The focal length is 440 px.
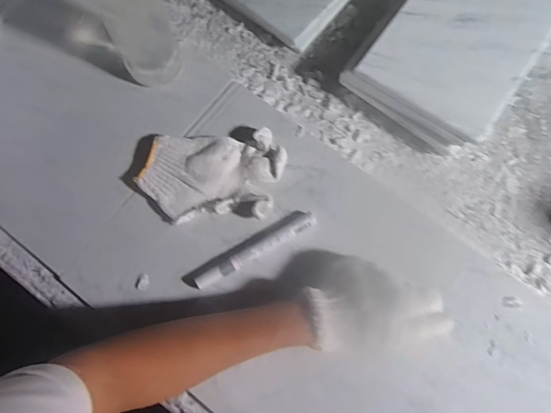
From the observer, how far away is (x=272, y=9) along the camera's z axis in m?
0.551

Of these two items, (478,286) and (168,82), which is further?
(168,82)

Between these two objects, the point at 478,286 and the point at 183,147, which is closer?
the point at 478,286

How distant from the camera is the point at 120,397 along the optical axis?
0.360 m

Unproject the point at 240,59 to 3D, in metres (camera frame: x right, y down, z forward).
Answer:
(-0.043, -0.179, 0.561)

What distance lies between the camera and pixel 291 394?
1.381ft

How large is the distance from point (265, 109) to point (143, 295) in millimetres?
258

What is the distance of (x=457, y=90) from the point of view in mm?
486

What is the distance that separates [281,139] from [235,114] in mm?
65

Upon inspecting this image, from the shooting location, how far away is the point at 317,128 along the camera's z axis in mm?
527

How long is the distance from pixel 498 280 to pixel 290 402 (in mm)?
253

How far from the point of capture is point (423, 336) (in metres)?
0.399

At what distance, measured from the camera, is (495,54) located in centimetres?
48.1

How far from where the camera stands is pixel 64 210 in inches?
19.78

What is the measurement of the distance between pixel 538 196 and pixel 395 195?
161 millimetres

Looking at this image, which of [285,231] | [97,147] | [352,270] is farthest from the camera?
[97,147]

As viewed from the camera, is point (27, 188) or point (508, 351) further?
point (27, 188)

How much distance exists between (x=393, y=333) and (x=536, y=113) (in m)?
0.331

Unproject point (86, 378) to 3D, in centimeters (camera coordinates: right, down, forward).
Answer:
(-15.1, 13.8, 33.7)

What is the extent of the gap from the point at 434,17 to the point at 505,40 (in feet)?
0.262

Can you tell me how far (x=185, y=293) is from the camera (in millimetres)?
460

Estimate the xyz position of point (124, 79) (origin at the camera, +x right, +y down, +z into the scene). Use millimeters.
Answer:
(-182, -151, 544)

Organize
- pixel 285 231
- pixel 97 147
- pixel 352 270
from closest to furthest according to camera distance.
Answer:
pixel 352 270, pixel 285 231, pixel 97 147
